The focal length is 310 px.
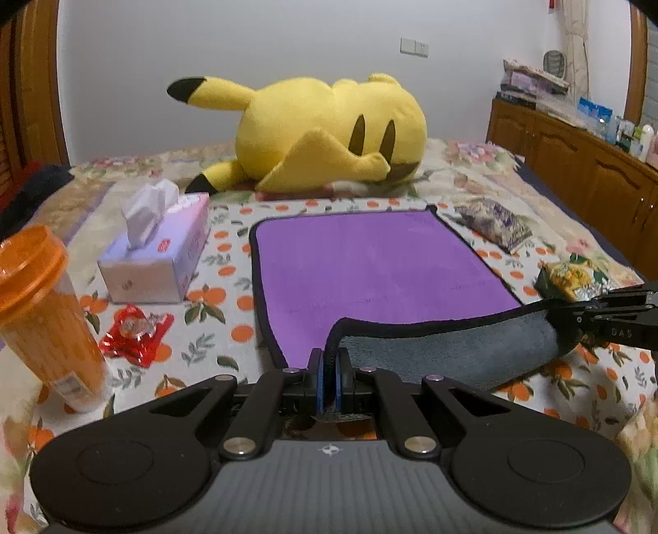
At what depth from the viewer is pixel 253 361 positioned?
241 mm

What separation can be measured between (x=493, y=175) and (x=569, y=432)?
0.93 m

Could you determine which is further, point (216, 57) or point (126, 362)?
point (216, 57)

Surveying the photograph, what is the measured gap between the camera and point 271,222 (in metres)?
0.42

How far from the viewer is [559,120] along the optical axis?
105.5 cm

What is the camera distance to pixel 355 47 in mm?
1232

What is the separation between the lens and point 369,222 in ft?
1.44

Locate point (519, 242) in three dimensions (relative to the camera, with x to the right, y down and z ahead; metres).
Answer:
(0.309, -0.070, 0.435)

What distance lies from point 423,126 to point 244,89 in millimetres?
359

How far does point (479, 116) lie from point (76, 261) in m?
2.08

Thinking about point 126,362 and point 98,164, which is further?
point 98,164

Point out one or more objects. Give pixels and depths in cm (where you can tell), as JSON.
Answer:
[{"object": "tissue box", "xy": [161, 251], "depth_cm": 25.8}, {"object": "yellow plush toy", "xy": [329, 136], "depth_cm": 43.9}, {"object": "orange cup", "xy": [44, 312]}, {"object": "wooden cabinet", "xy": [575, 164], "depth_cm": 102.5}, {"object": "purple towel", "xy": [370, 263], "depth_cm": 35.7}, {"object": "red wrapper", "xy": [135, 333], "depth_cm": 22.9}]

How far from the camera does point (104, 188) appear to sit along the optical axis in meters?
0.53

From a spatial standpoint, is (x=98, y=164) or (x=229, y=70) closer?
(x=98, y=164)

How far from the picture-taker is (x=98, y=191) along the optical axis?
51.0 centimetres

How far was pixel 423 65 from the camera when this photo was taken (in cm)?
133.4

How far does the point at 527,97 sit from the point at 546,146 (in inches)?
13.66

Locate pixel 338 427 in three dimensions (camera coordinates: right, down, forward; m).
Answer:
(0.004, 0.101, 0.199)
